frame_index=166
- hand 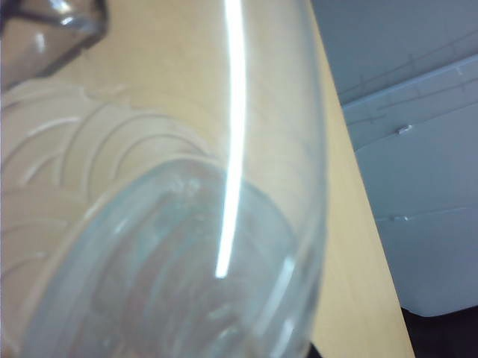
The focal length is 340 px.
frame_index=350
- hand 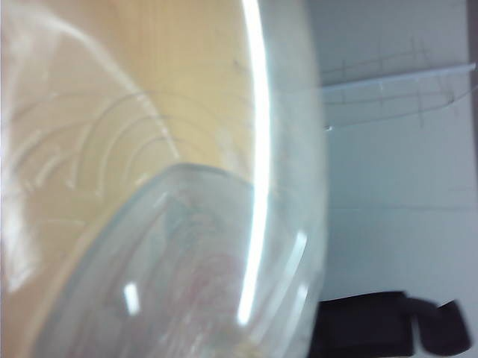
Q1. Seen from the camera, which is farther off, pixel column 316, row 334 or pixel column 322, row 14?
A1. pixel column 322, row 14

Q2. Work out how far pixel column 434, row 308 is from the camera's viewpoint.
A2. about 1.24 m

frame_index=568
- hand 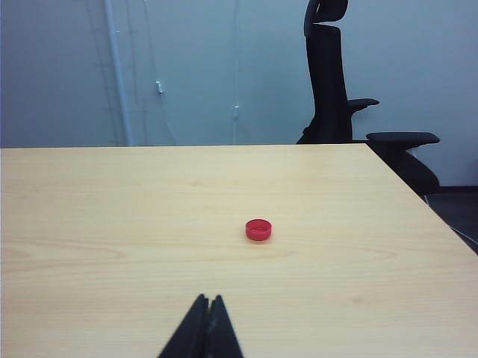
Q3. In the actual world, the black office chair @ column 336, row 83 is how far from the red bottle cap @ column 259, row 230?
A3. about 0.95 m

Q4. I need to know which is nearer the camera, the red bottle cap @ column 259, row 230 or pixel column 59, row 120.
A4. the red bottle cap @ column 259, row 230

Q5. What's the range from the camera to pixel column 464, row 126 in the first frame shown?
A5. about 1.51 m

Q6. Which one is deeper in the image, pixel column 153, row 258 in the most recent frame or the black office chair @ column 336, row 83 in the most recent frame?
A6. the black office chair @ column 336, row 83 in the most recent frame

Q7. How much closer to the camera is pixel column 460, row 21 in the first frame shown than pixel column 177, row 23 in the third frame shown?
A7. 0.24 m

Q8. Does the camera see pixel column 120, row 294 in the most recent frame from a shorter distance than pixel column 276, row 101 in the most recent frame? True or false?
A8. true

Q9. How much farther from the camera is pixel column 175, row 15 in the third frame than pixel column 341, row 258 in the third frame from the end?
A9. 1.26 m

